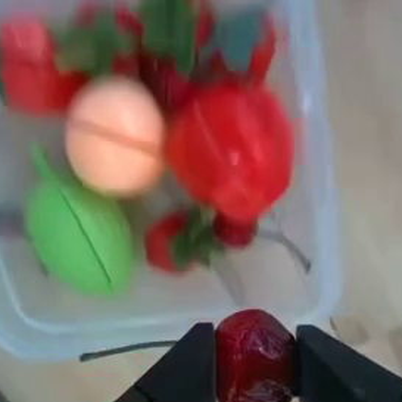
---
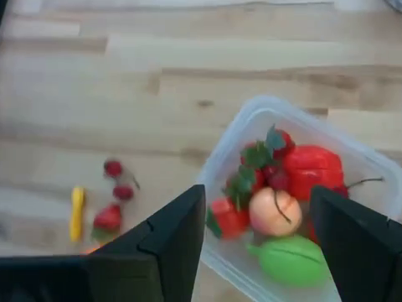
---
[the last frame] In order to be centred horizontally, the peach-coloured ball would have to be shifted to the left.
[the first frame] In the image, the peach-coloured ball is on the left.
